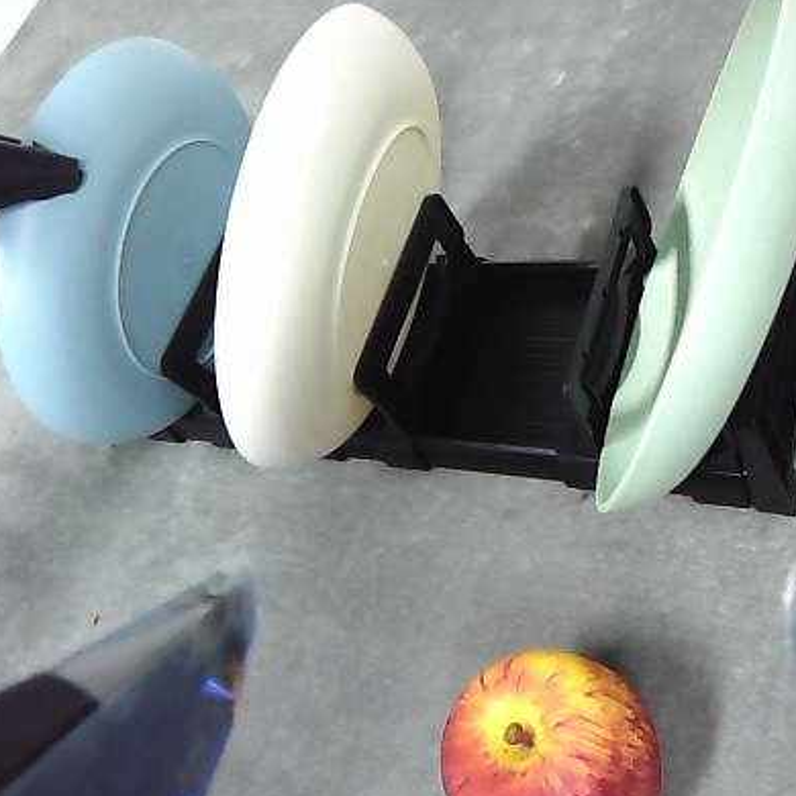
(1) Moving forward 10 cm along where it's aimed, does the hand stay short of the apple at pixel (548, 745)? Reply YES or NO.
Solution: YES
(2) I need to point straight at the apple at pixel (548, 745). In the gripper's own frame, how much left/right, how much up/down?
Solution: right 0.7 cm, down 13.6 cm
